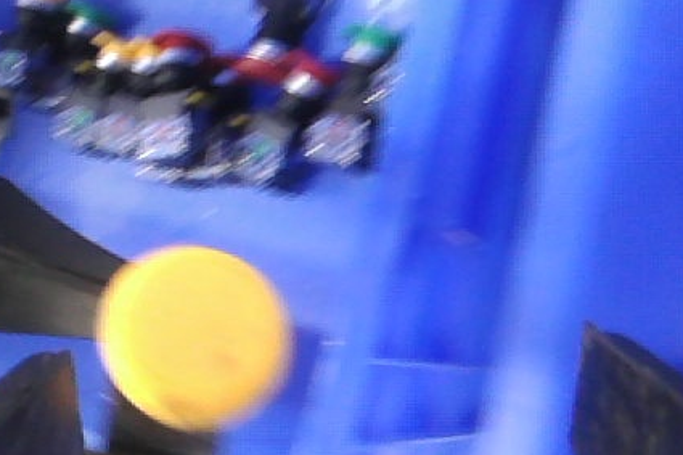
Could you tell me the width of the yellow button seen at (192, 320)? 38 mm
